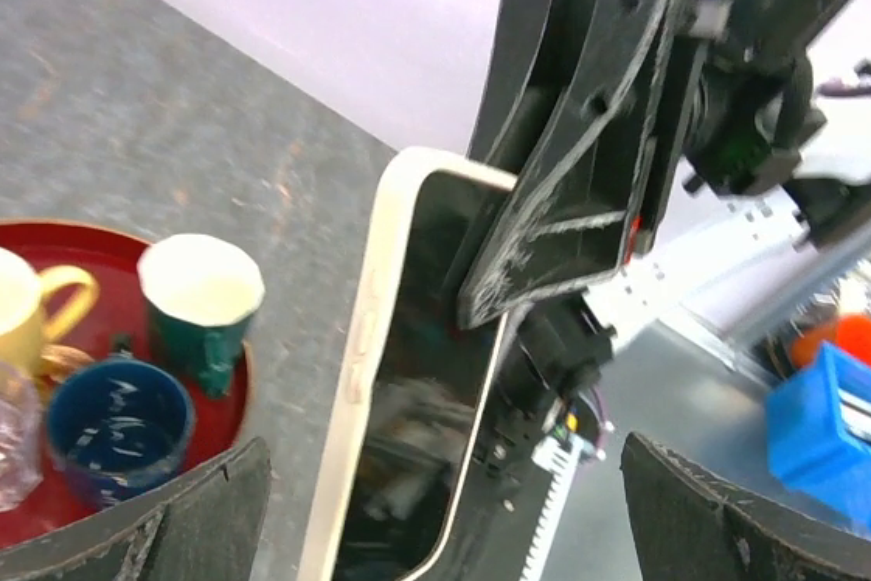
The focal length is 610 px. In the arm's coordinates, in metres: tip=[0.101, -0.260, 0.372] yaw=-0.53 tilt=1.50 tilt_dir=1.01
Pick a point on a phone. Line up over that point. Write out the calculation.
Phone: pixel (415, 382)
Where the gripper would land: (375, 536)
Gap right in the image ≈ -0.001 m
Gap up in the image ≈ 0.035 m
Image right, in the arm's axes = (cos(yaw), sin(yaw)) = (cos(-0.53), sin(-0.53)) = (0.863, -0.506)
Image up, in the arm's axes = (-sin(yaw), cos(yaw)) = (0.506, 0.863)
Move = gap right × image right + gap up × image up = -0.001 × (0.863, -0.506) + 0.035 × (0.506, 0.863) = (0.017, 0.031) m
Target = tip + move = (0.101, -0.260) + (0.017, 0.031) = (0.118, -0.229) m
Distance to move = √(0.017² + 0.031²) = 0.035 m
Lined up before moving (within 0.02 m)? 0.035 ≥ 0.02, so no
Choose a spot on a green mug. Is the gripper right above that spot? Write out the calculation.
Green mug: pixel (201, 281)
Where the gripper would land: (375, 536)
Gap right in the image ≈ -0.099 m
Gap up in the image ≈ 0.242 m
Image right, in the arm's axes = (cos(yaw), sin(yaw)) = (cos(-0.53), sin(-0.53)) = (0.863, -0.506)
Image up, in the arm's axes = (-sin(yaw), cos(yaw)) = (0.506, 0.863)
Move = gap right × image right + gap up × image up = -0.099 × (0.863, -0.506) + 0.242 × (0.506, 0.863) = (0.037, 0.259) m
Target = tip + move = (0.101, -0.260) + (0.037, 0.259) = (0.138, -0.001) m
Distance to move = √(0.037² + 0.259²) = 0.262 m
Lined up (within 0.02 m)? 0.262 ≥ 0.02, so no
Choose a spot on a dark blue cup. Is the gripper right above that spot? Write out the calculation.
Dark blue cup: pixel (121, 417)
Where the gripper would land: (375, 536)
Gap right in the image ≈ -0.137 m
Gap up in the image ≈ 0.170 m
Image right, in the arm's axes = (cos(yaw), sin(yaw)) = (cos(-0.53), sin(-0.53)) = (0.863, -0.506)
Image up, in the arm's axes = (-sin(yaw), cos(yaw)) = (0.506, 0.863)
Move = gap right × image right + gap up × image up = -0.137 × (0.863, -0.506) + 0.170 × (0.506, 0.863) = (-0.032, 0.216) m
Target = tip + move = (0.101, -0.260) + (-0.032, 0.216) = (0.069, -0.044) m
Distance to move = √((-0.032)² + 0.216²) = 0.218 m
Lined up (within 0.02 m)? 0.218 ≥ 0.02, so no
